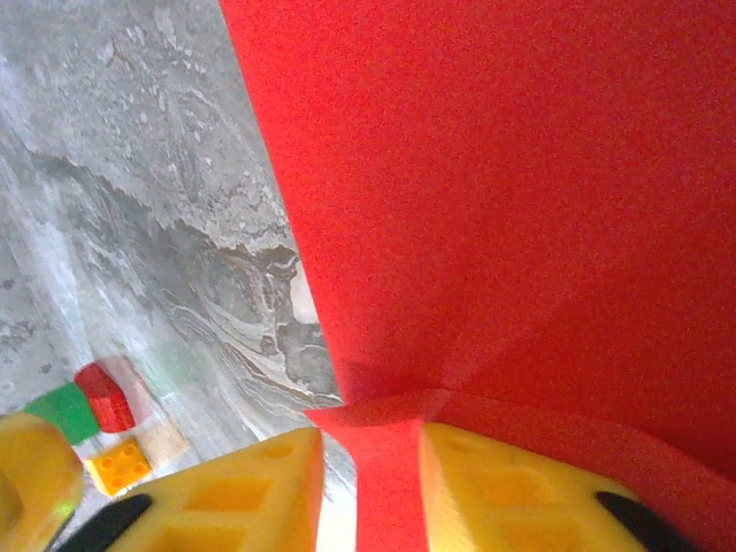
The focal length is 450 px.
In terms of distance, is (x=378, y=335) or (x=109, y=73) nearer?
(x=378, y=335)

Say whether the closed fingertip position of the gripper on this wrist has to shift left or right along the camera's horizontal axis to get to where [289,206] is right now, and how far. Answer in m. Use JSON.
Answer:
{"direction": "left", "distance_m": 0.019}

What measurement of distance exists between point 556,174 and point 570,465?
0.05 m

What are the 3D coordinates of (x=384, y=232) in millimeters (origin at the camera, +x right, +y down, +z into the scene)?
(3, -8, 80)

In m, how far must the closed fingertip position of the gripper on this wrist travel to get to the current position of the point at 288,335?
0.04

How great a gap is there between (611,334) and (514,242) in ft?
0.06

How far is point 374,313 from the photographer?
90mm

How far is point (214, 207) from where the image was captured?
0.404ft

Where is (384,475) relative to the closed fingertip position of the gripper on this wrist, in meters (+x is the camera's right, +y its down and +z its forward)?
(0.002, 0.010, 0.010)

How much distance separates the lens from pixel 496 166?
0.06 meters

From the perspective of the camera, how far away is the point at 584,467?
0.225 ft

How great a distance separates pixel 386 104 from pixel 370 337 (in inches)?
1.82

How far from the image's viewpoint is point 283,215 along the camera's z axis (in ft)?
0.33

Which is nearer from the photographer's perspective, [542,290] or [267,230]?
[542,290]

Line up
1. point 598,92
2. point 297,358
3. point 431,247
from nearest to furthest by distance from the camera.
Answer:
1. point 598,92
2. point 431,247
3. point 297,358

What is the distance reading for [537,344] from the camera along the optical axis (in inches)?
2.64

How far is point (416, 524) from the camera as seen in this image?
0.341 ft

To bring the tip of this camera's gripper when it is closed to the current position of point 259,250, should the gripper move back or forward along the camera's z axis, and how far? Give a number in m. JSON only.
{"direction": "forward", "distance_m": 0.021}

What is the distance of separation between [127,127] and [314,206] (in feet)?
0.30

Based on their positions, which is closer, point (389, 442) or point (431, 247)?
point (431, 247)

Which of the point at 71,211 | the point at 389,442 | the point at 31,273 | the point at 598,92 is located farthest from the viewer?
the point at 31,273

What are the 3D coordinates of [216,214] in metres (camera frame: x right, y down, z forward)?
(-0.042, -0.017, 0.123)

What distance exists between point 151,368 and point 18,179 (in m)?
0.18

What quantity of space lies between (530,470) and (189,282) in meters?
0.12

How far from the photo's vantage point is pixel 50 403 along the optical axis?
31.3 centimetres

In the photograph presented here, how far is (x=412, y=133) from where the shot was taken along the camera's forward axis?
69 millimetres

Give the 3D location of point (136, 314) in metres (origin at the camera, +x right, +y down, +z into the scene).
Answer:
(-0.114, 0.019, 0.219)
